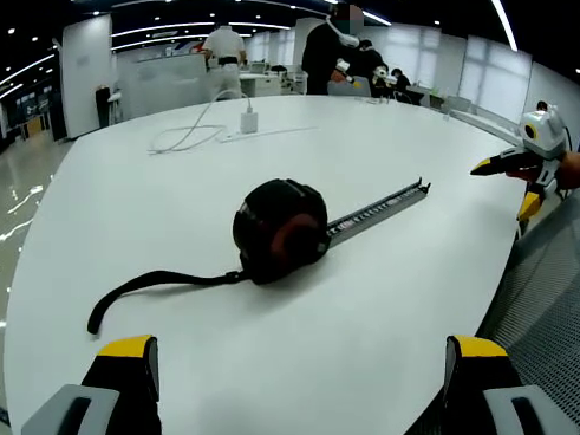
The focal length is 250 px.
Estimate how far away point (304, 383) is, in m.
0.153
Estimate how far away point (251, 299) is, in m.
0.211
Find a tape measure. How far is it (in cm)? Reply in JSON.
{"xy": [284, 233], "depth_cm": 19.8}
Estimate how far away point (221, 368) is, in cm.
15.4
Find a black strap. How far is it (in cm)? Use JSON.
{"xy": [157, 277], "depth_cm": 19.2}
